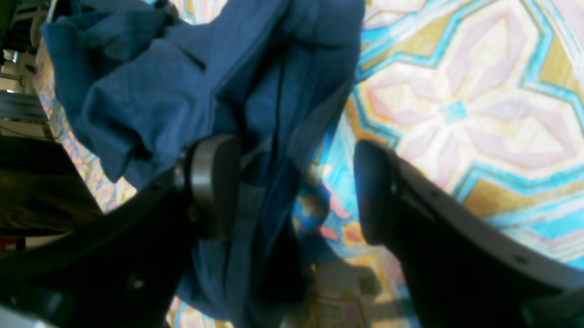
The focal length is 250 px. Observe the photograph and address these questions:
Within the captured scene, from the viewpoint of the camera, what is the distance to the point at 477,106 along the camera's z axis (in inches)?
3.64

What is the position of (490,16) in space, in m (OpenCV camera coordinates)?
(0.073, -0.054, 0.091)

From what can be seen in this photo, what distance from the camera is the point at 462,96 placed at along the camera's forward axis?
9.5 centimetres

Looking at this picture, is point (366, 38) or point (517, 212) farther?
point (366, 38)

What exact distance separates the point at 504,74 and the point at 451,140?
2.8cm

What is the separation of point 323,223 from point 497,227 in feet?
0.228

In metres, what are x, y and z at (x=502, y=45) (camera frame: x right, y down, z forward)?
(0.075, -0.043, 0.088)

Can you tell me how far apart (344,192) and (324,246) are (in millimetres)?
29

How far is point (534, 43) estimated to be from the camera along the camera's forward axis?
0.084 m

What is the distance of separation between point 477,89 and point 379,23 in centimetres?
5.1

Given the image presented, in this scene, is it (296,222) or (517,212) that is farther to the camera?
(296,222)

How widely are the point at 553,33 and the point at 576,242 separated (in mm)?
69

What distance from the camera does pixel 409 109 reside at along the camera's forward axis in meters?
0.106

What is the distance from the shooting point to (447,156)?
0.097 m

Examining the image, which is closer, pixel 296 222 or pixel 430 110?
pixel 430 110

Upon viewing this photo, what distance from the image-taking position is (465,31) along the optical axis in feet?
0.311

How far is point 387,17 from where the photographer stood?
0.111 m

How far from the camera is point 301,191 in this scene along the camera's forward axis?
13.5 cm

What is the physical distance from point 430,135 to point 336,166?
4.3 centimetres

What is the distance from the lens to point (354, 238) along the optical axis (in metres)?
0.118

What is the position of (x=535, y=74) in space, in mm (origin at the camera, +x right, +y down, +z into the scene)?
(83, -31, 83)
